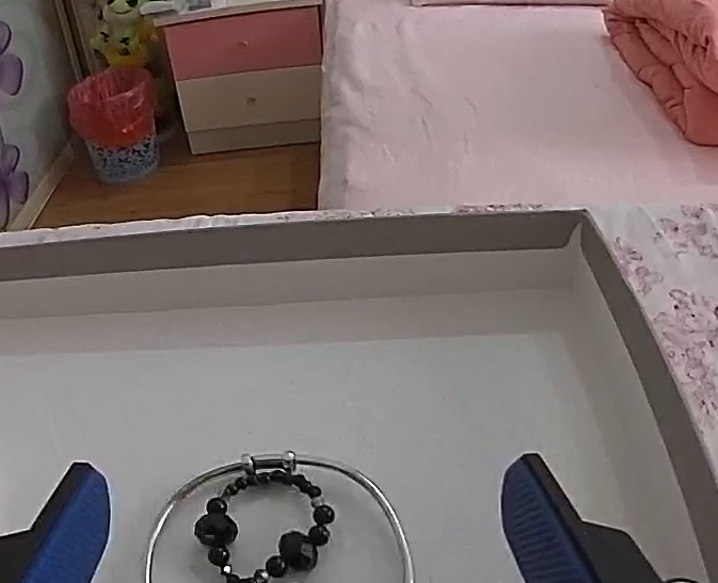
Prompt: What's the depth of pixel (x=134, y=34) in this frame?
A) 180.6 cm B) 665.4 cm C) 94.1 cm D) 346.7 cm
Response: A)

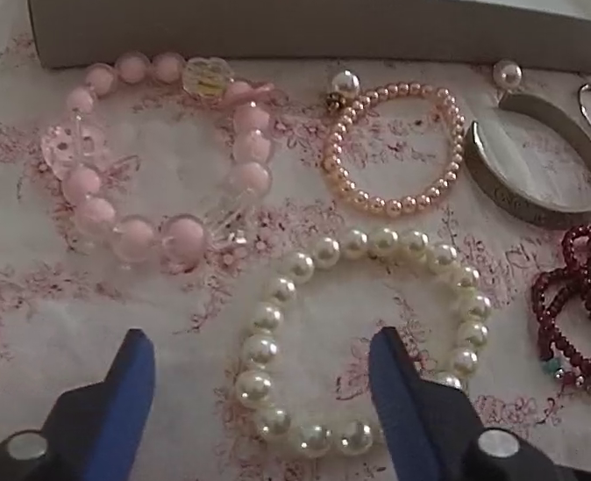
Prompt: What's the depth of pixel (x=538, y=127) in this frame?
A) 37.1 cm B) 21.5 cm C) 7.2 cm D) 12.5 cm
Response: B)

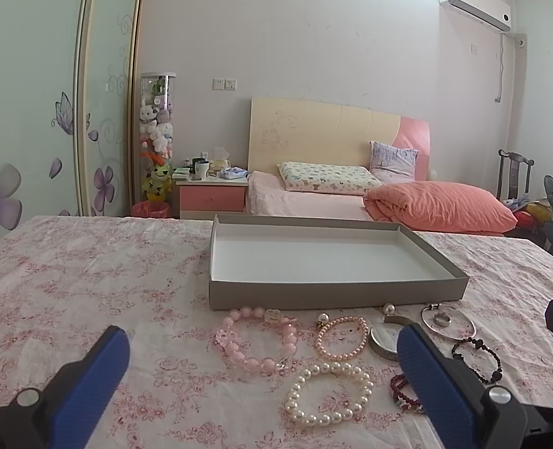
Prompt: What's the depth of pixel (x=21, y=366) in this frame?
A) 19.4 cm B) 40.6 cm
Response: A)

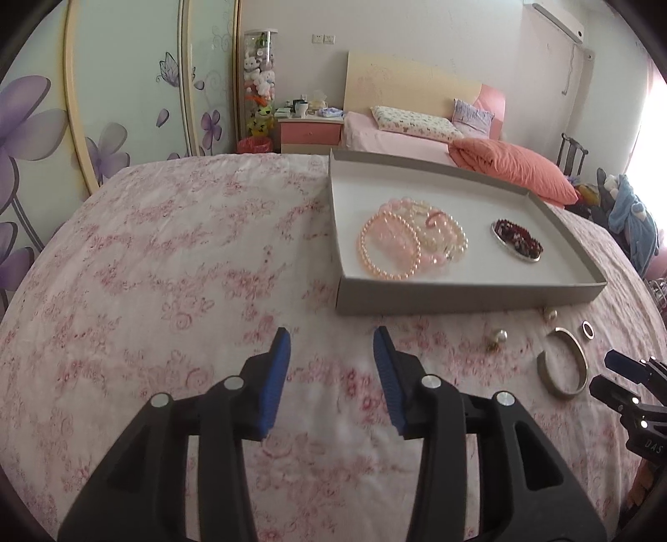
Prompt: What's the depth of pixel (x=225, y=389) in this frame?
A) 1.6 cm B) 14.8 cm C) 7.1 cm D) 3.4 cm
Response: C)

